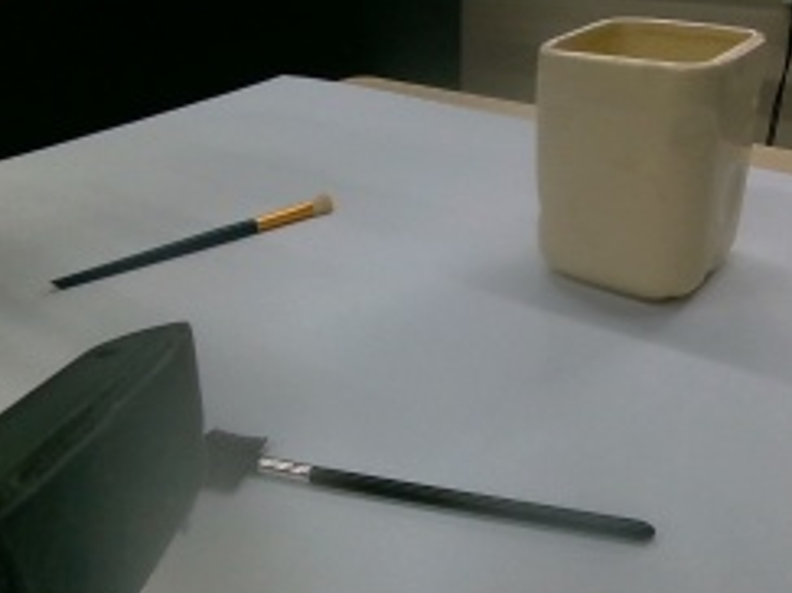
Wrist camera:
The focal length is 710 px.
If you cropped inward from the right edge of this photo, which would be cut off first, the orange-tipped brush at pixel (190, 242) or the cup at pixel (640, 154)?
the cup
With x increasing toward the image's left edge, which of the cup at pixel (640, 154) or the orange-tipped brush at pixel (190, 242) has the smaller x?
the cup
